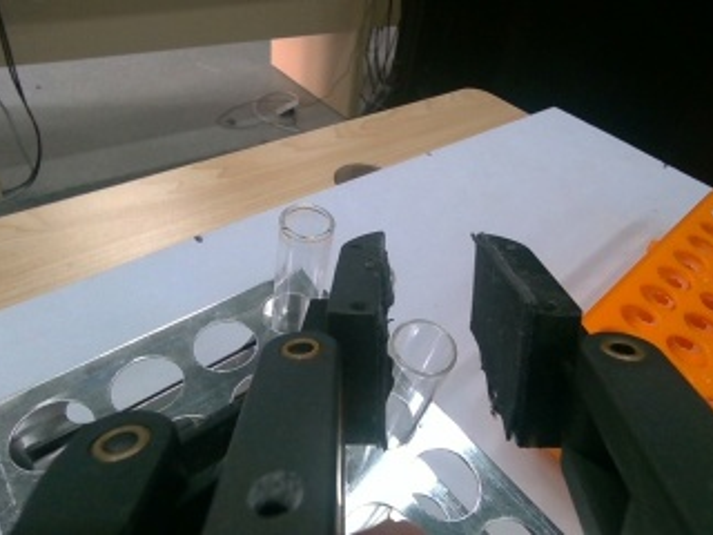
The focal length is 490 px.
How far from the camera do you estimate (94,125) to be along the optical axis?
1647mm

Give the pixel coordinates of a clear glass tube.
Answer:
(420, 373)

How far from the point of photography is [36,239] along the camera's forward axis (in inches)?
11.87

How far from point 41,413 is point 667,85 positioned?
1.148 meters

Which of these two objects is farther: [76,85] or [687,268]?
[76,85]

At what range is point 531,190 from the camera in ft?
1.218

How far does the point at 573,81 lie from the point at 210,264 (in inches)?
43.17

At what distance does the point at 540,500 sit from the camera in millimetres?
195

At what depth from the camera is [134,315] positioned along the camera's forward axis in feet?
0.794

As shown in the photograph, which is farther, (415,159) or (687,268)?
(415,159)

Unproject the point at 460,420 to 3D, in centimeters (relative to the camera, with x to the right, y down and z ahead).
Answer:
(4.8, 7.0, 21.9)

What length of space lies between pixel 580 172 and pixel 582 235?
0.091 meters

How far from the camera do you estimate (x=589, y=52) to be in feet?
3.424

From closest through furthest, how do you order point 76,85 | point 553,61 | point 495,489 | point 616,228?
1. point 495,489
2. point 616,228
3. point 553,61
4. point 76,85

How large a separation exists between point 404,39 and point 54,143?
1.120 metres

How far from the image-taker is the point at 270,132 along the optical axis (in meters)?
1.729

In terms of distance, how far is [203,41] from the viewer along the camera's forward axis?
1.407 meters

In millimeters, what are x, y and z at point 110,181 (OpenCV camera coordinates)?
(-710, -248, 1428)
